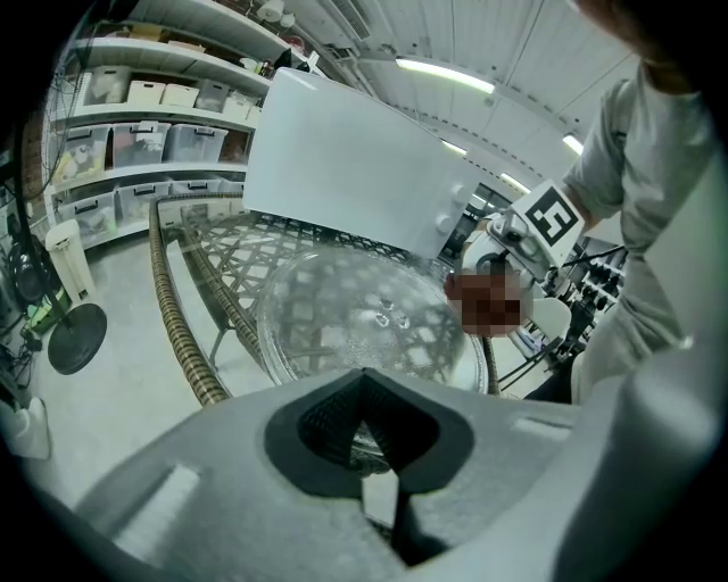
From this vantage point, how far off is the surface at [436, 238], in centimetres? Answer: 39.0 centimetres
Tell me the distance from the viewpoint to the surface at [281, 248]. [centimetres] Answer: 24.8 centimetres
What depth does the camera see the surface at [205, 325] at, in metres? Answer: 0.106 metres
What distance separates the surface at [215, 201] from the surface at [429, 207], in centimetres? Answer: 178.3 centimetres
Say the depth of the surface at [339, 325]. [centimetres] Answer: 16.9 centimetres
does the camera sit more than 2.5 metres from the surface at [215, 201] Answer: Nope
